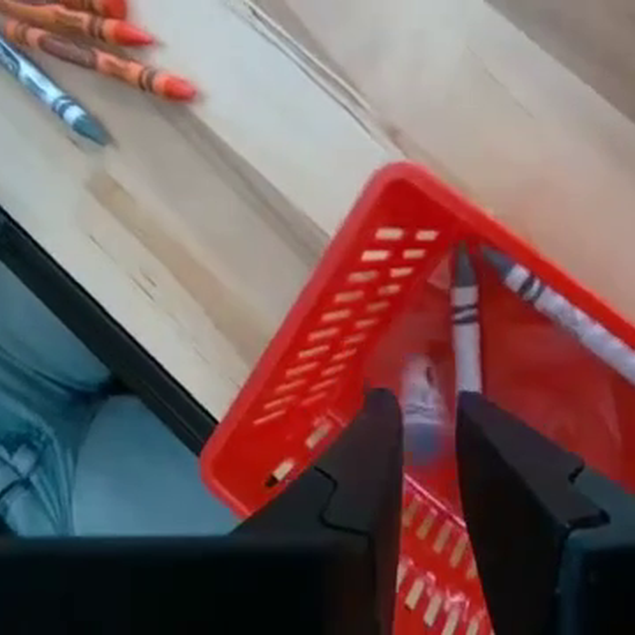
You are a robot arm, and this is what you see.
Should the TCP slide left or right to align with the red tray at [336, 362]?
left

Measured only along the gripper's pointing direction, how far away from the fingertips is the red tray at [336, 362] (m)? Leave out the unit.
0.08

